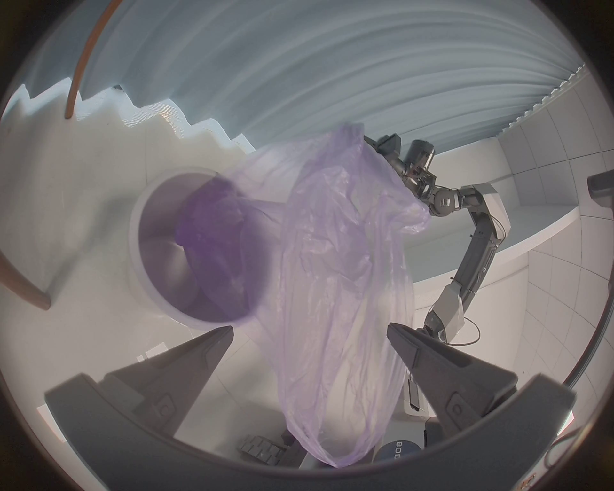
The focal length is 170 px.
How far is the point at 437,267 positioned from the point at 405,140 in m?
1.07

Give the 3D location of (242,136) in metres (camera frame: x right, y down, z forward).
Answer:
(-0.306, -0.520, 0.667)

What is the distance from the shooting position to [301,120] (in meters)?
0.66

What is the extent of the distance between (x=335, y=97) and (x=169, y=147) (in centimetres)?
66.9

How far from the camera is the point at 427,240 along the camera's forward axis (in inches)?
73.97

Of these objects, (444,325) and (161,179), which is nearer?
(161,179)

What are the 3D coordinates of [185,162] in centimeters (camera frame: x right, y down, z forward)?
(-42.8, -29.4, 46.3)

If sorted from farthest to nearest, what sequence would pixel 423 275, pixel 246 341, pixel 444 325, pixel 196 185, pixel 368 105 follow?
pixel 423 275 > pixel 368 105 > pixel 246 341 > pixel 444 325 > pixel 196 185

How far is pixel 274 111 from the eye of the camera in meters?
0.56

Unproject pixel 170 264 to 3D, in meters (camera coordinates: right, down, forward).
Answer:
(-0.341, 0.046, 0.341)

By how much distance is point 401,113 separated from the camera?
0.72 m

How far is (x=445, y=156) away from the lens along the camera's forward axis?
1.55 m

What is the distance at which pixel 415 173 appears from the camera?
0.873ft

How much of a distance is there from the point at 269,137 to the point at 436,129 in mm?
1319

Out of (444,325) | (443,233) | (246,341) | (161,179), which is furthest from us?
(443,233)

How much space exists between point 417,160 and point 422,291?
1.21m

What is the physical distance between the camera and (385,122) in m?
0.79

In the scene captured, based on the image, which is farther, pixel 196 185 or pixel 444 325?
pixel 444 325

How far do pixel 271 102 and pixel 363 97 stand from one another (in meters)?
0.41

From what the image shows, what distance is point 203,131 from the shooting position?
1.711 feet

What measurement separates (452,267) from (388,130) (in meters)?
1.11

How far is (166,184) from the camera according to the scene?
156 millimetres
